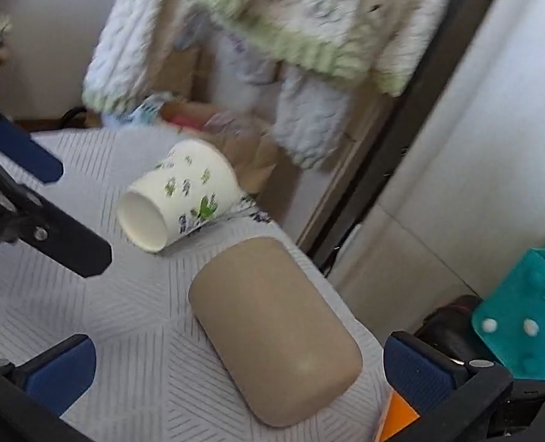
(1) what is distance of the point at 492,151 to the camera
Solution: approx. 829 millimetres
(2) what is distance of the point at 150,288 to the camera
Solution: approx. 320 millimetres
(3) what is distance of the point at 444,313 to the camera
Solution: approx. 798 millimetres
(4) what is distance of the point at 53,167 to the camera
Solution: approx. 254 millimetres
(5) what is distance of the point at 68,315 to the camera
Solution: approx. 272 millimetres
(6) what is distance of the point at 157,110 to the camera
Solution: approx. 1138 millimetres
